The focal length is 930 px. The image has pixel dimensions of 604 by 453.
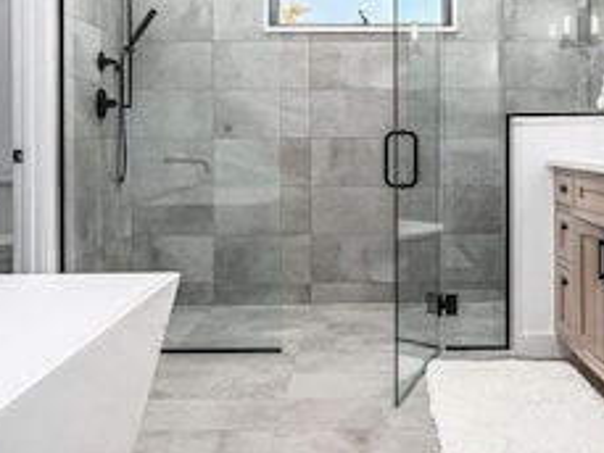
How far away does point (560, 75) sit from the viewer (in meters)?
4.39

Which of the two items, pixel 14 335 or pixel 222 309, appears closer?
pixel 14 335

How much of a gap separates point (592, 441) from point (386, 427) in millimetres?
657

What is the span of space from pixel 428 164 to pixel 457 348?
0.85m

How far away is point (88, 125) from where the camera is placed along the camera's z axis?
14.2ft

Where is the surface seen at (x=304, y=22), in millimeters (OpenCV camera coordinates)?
(20, -1107, 4951)

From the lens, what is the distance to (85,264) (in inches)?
171

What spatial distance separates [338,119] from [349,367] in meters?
1.62

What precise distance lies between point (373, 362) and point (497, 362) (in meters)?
0.52

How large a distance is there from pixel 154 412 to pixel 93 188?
137 centimetres

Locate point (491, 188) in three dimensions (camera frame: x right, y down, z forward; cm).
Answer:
(87, -18, 414)

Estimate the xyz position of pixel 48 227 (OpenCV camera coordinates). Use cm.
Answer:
(-108, 0, 413)

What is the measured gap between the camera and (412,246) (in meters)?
3.76

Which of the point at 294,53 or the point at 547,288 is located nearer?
the point at 547,288

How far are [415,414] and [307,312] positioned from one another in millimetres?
1823

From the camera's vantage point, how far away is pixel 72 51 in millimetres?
4203

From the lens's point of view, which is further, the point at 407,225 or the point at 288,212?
the point at 288,212

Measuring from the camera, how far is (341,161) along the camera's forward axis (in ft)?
16.6

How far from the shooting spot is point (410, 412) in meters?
3.24

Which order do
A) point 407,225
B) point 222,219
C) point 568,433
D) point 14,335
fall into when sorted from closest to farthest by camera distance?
point 14,335
point 568,433
point 407,225
point 222,219

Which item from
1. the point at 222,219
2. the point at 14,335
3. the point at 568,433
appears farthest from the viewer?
the point at 222,219

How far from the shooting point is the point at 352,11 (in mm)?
4975

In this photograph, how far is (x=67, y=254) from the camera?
14.0ft
